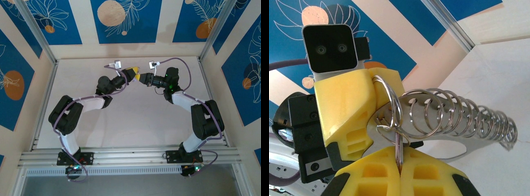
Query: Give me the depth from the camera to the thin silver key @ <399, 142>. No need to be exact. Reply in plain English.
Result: About 79 millimeters.
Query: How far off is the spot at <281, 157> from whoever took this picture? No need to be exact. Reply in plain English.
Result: I'd estimate 259 millimeters.
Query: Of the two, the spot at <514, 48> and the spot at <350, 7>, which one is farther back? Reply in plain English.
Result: the spot at <350, 7>
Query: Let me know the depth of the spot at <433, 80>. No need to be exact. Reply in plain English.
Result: About 783 millimeters.
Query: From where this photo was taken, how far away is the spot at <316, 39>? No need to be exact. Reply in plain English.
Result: Somewhere near 138 millimeters.
